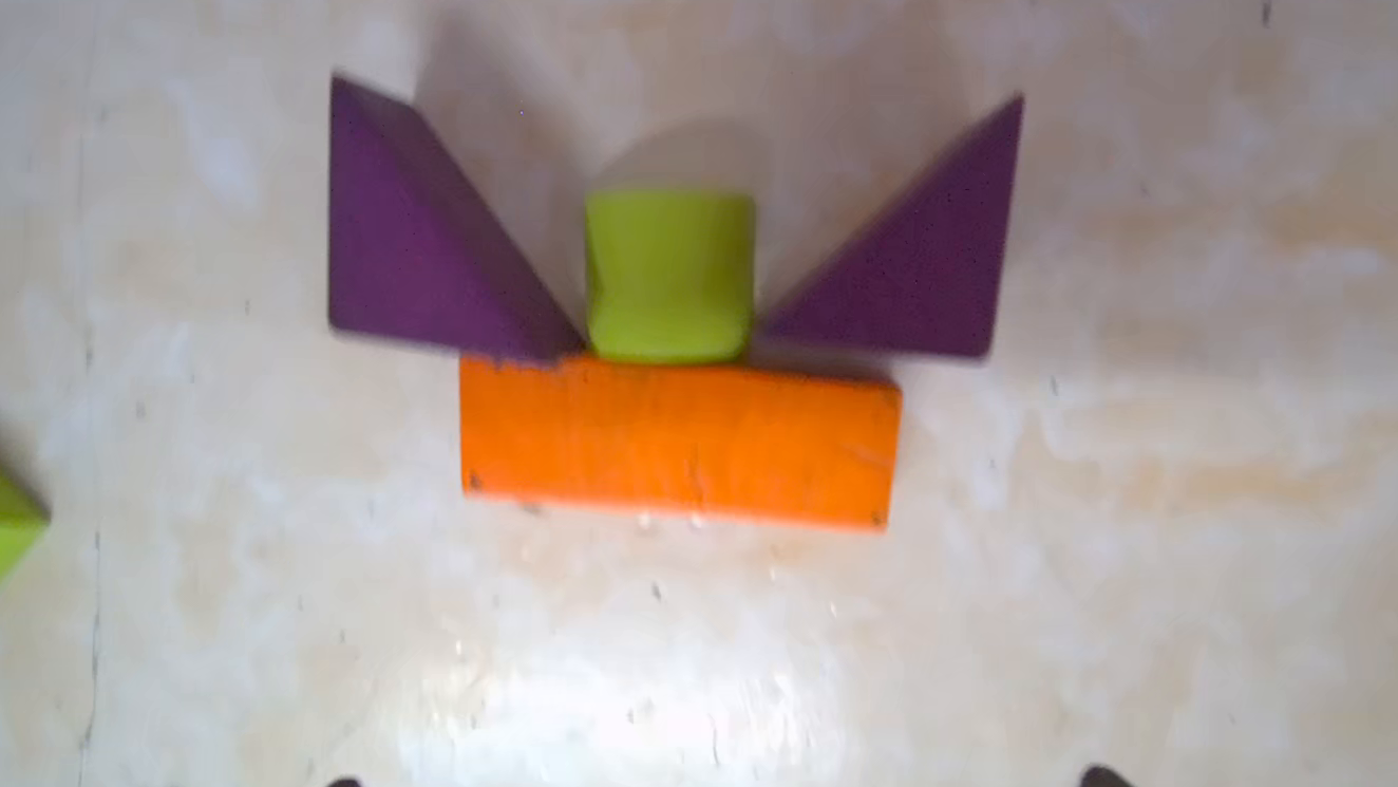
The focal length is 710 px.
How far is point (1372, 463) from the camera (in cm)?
15.1
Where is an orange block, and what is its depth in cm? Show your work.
Position in the image: (585, 431)
Edge pixels: (461, 419), (896, 456)
Apparent span = √((896 − 461)² + (456 − 419)²) = 437 px
Actual span ≈ 8.8 cm
Depth = focal length × actual span / apparent span = 710 × 8.8 / 437 = 14.3 cm
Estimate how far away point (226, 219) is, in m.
0.155
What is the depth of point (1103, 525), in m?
0.157
